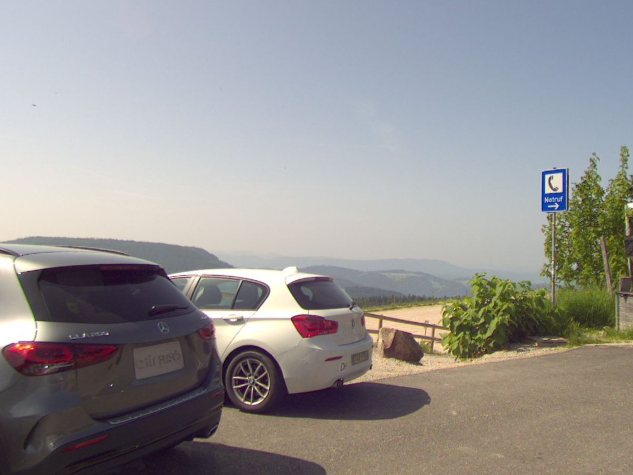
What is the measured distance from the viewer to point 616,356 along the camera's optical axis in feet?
29.1

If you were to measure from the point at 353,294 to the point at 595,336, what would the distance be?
6.55 metres

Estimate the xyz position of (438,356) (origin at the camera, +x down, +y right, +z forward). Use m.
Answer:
(3.69, 3.93, 18.03)

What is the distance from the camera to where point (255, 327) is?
560cm

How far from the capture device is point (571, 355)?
895 centimetres

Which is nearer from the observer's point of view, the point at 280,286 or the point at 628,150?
the point at 280,286

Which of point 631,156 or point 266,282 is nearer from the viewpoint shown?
point 266,282

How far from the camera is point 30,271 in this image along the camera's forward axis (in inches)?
125

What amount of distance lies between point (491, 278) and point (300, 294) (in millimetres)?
7301

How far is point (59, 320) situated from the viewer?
2912 mm

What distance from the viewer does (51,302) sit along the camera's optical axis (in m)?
3.00

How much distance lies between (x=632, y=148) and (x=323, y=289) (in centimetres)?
1408

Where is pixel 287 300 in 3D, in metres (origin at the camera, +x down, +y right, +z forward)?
(0.62, -0.29, 5.68)

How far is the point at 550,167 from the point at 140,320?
36.3 feet

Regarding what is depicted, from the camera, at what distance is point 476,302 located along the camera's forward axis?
1141 cm

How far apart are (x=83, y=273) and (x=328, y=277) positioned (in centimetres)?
349

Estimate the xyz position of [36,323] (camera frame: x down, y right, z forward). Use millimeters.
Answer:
(456, -1536, 3063)

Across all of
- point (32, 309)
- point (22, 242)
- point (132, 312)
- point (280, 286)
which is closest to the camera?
point (32, 309)

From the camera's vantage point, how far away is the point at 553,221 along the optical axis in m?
16.9

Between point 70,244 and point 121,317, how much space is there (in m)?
0.92

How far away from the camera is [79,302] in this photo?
3.23m

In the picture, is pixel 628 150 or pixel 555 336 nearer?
pixel 555 336

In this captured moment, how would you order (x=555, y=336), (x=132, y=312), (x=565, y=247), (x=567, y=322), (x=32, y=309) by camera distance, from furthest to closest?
(x=565, y=247)
(x=567, y=322)
(x=555, y=336)
(x=132, y=312)
(x=32, y=309)
